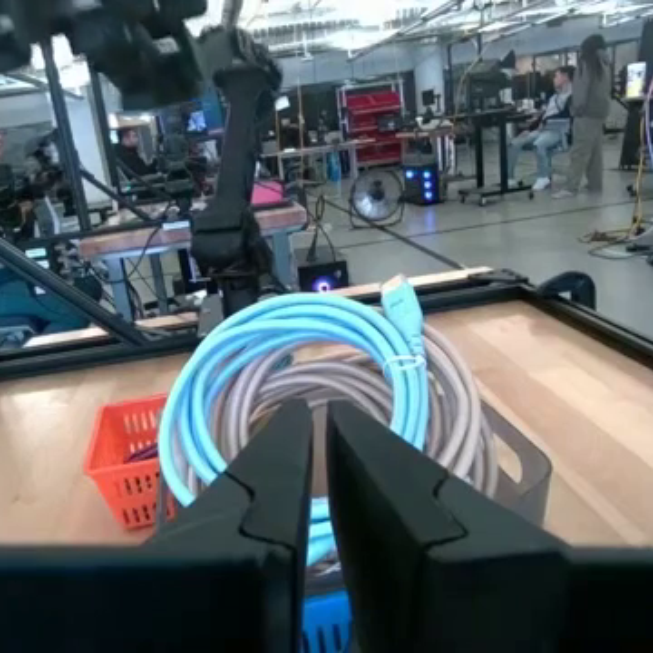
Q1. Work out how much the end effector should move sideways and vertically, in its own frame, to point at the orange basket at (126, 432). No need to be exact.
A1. Left: 13 centimetres, down: 20 centimetres

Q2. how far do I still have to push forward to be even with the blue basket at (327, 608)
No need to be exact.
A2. 11 centimetres

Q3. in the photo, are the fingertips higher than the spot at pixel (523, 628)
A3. Yes

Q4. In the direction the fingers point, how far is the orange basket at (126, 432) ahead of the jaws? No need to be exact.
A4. 33 centimetres

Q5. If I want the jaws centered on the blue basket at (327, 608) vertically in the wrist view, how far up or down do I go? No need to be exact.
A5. Down: 16 centimetres

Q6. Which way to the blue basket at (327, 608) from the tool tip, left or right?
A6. Right

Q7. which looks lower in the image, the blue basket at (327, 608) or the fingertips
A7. The blue basket at (327, 608)

